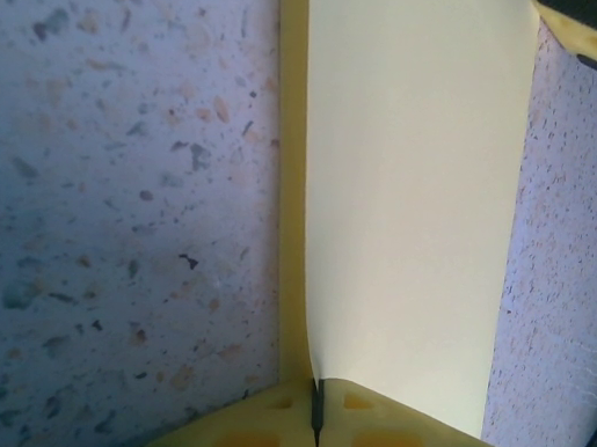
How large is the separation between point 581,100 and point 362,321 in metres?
0.135

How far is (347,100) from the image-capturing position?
0.267 feet

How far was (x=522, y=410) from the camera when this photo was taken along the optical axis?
21.4 centimetres

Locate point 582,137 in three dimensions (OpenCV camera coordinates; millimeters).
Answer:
(116, -35, 180)

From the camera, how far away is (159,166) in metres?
0.060

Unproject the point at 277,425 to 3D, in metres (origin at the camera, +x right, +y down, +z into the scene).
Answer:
(-0.003, 0.032, 0.069)

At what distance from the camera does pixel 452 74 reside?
0.337 feet

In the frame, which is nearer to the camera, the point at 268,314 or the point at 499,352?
the point at 268,314

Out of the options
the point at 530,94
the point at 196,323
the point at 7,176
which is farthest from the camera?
the point at 530,94

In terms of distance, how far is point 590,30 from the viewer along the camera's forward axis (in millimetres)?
119

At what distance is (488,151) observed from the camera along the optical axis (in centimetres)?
12.4

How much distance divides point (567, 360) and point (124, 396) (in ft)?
0.888

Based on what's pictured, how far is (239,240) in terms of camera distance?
7.2cm

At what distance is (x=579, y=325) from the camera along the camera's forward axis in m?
0.256

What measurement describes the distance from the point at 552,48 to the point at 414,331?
99 millimetres

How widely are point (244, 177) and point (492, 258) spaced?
0.104 meters

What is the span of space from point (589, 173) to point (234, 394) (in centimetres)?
19.3

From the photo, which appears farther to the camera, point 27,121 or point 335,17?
point 335,17

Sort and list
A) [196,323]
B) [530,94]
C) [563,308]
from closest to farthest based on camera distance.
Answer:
[196,323]
[530,94]
[563,308]

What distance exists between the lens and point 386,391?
0.377 feet

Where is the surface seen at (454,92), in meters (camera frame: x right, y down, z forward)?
(0.037, -0.031, 0.105)

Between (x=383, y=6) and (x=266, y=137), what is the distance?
0.035 metres
